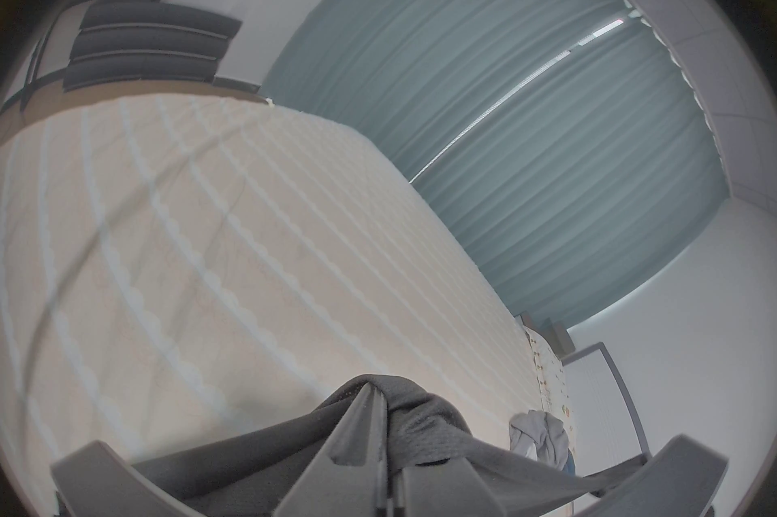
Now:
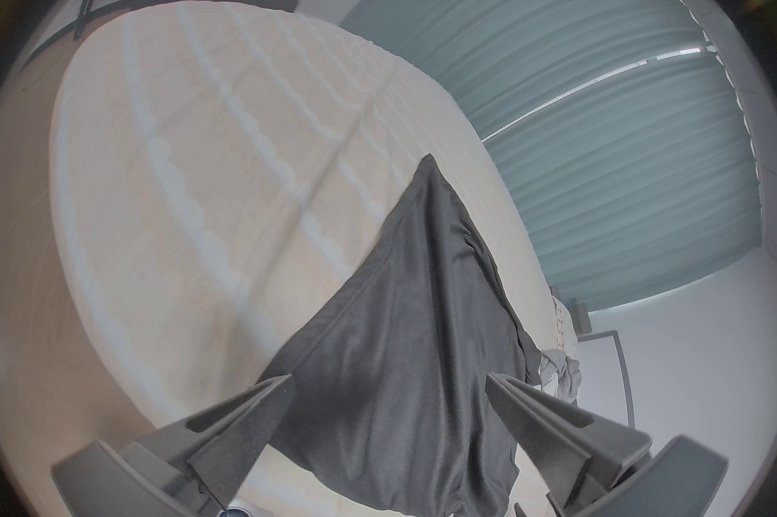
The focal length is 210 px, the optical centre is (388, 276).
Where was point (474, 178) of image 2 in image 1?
[368, 231]
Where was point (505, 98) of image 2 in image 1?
[431, 127]
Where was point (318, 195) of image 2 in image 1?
out of view
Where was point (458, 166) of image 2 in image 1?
[327, 224]
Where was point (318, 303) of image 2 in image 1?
out of view
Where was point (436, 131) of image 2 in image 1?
[295, 183]
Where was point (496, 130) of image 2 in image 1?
[427, 163]
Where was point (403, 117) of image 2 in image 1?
[211, 185]
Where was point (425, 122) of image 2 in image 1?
[271, 177]
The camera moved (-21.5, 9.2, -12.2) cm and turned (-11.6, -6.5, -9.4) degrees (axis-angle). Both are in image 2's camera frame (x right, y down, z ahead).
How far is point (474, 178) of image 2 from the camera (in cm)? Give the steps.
In image 1: (368, 231)
Lens distortion: too large to triangulate
Depth by eye ≈ 53.8 cm
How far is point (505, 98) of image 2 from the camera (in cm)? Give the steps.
In image 1: (431, 127)
Lens distortion: too large to triangulate
Depth by eye ≈ 100.8 cm
